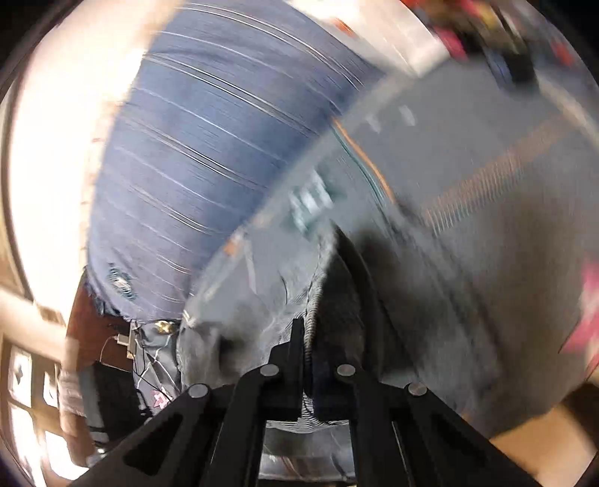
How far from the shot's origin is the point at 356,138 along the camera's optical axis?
0.257 metres

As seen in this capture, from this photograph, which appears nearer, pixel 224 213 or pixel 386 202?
pixel 386 202

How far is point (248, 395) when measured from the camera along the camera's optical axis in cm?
6.6

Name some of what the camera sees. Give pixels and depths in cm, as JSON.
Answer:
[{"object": "blue plaid pillow", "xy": [201, 158], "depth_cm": 41.1}, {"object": "pants", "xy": [349, 306], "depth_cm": 14.6}]

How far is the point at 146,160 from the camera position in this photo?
0.402 metres

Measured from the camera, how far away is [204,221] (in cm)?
50.6

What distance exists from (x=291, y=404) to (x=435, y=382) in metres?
0.118

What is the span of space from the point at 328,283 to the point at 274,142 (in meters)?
0.364

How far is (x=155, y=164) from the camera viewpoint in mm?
410

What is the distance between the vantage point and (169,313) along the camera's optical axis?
719 mm

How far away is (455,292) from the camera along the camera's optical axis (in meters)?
0.136

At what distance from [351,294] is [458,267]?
8.2cm

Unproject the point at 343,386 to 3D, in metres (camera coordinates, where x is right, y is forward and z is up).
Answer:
(0.015, 0.075, -0.045)

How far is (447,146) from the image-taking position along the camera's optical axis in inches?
6.30

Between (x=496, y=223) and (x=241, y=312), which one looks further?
(x=241, y=312)

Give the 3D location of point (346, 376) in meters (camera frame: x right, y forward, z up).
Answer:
(0.016, 0.077, -0.042)

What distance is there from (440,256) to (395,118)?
6.83 inches

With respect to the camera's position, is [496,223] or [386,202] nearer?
[496,223]
